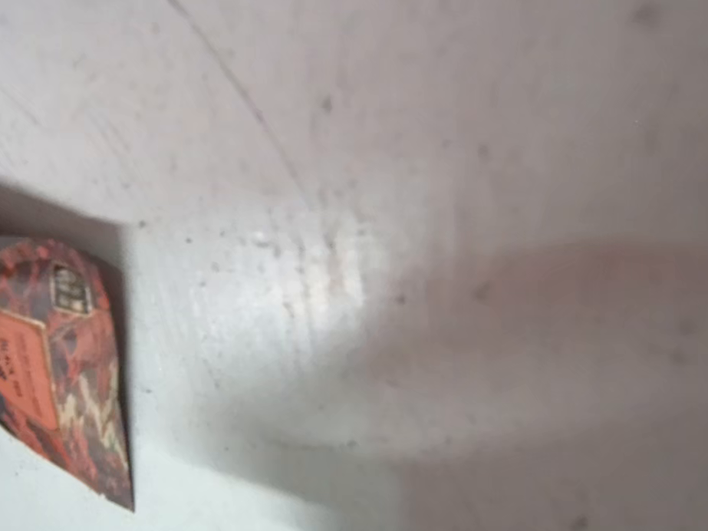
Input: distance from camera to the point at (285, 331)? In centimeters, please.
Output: 9.1 centimeters
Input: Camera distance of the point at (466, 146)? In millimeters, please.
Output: 72 millimeters
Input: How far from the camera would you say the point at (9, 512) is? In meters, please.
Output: 0.168 meters
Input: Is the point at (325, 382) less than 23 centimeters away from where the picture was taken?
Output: yes
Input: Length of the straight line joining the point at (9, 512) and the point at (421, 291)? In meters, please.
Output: 0.187 meters
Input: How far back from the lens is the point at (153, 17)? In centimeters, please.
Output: 7.8 centimeters
